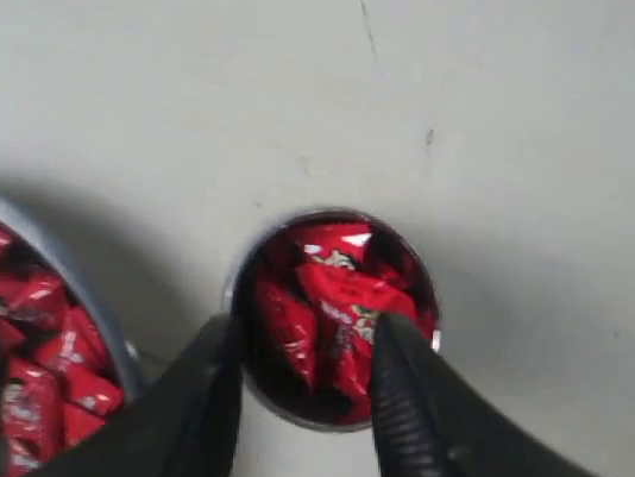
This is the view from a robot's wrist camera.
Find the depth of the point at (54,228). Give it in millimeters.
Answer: 246 millimeters
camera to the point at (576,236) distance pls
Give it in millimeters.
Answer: 263 millimeters
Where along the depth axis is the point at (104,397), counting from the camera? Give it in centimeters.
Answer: 22 centimeters
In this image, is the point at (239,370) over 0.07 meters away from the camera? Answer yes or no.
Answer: Yes
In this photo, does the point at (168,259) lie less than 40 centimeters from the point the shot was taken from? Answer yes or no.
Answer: Yes
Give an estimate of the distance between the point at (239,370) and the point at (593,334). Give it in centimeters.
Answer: 20 centimeters
